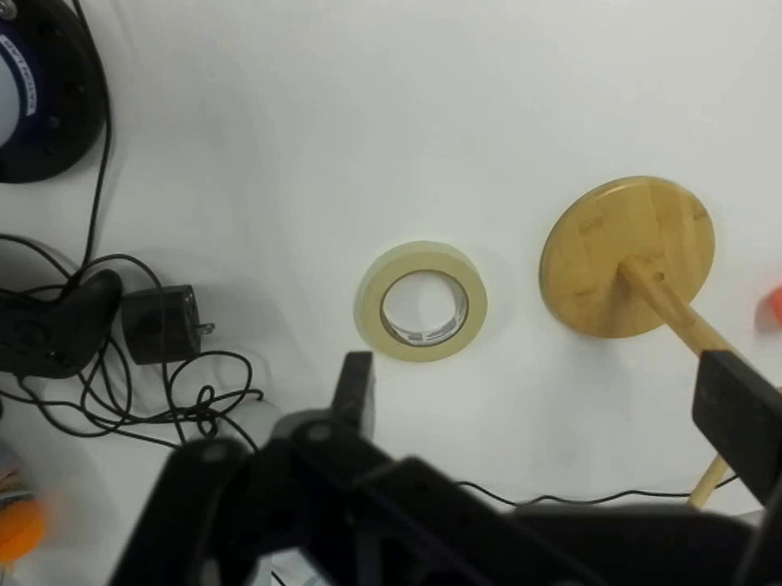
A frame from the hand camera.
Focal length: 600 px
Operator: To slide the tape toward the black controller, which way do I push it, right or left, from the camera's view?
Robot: left
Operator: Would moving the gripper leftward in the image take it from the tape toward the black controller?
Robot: yes
